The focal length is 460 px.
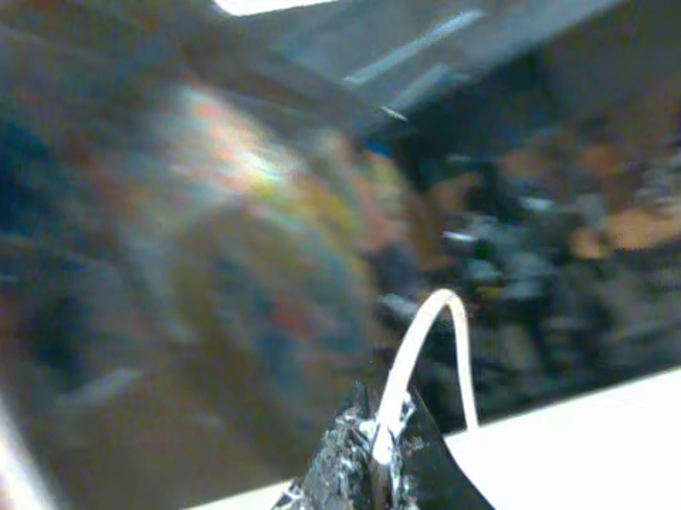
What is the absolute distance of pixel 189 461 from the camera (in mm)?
1240

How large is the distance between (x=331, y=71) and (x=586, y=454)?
1.91 m

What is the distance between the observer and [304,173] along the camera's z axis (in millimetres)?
2083

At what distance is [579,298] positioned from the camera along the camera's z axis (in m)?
1.83

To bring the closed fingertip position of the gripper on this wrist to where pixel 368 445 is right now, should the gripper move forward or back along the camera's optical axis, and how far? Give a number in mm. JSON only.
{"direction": "back", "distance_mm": 26}

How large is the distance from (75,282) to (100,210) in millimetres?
238

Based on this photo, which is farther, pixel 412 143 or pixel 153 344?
pixel 412 143

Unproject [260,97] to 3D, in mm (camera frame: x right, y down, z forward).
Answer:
(-342, -684, 2006)

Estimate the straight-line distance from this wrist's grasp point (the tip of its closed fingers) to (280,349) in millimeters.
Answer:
1672

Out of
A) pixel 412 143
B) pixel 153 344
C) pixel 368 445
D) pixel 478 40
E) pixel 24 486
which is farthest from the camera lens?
pixel 412 143

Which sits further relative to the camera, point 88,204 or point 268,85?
point 268,85

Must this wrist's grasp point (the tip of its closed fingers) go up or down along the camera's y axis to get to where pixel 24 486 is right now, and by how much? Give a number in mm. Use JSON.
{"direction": "down", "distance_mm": 435}

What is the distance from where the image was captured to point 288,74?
2.04 meters

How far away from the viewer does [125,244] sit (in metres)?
1.38

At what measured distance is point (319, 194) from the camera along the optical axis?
210.1 centimetres

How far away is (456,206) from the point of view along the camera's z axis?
2111 millimetres

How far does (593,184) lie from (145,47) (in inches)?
69.95

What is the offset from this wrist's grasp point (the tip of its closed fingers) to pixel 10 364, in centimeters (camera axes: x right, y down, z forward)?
(-72.1, 20.5, 94.3)

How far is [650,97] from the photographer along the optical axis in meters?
1.70

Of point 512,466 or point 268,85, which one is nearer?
point 512,466

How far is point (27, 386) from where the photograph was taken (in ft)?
3.44

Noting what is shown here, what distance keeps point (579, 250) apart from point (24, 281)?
1.89m

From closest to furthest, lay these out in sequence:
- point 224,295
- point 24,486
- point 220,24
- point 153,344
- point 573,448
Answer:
point 573,448 → point 24,486 → point 153,344 → point 224,295 → point 220,24

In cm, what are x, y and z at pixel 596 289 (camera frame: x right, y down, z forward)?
(104.5, 14.2, 181.0)

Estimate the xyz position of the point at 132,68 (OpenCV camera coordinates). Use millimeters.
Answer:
(-689, -622, 1564)

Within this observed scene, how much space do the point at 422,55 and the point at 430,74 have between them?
0.293 ft

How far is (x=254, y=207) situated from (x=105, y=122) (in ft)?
1.91
